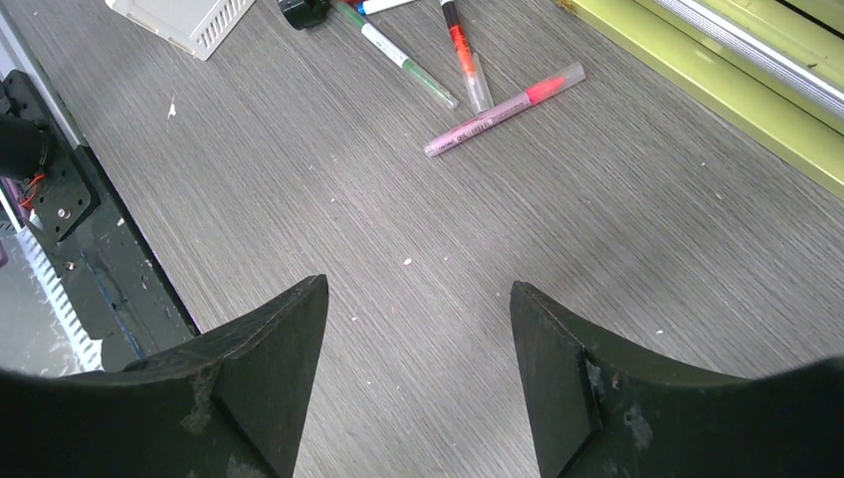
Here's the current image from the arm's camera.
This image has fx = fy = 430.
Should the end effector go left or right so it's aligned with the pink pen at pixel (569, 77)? From what I can see, right.
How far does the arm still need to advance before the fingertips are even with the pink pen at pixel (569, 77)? 7.2 inches in the pointing direction.
